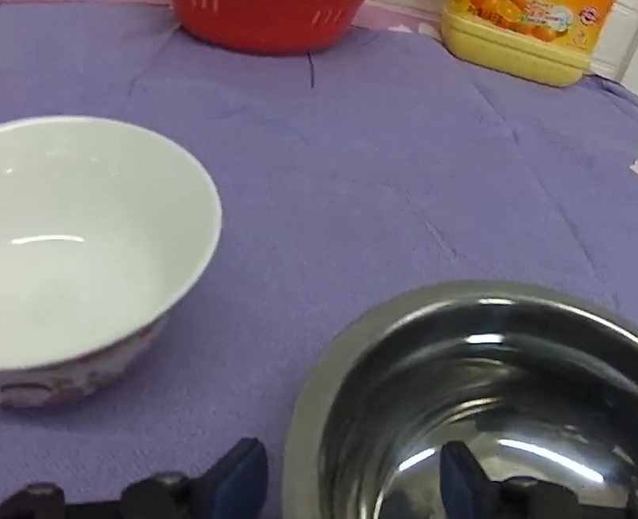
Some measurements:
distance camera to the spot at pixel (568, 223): 30.4 centimeters.
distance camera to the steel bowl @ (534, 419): 17.1 centimeters.
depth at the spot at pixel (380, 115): 35.7 centimeters.
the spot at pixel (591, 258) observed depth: 28.0 centimeters.
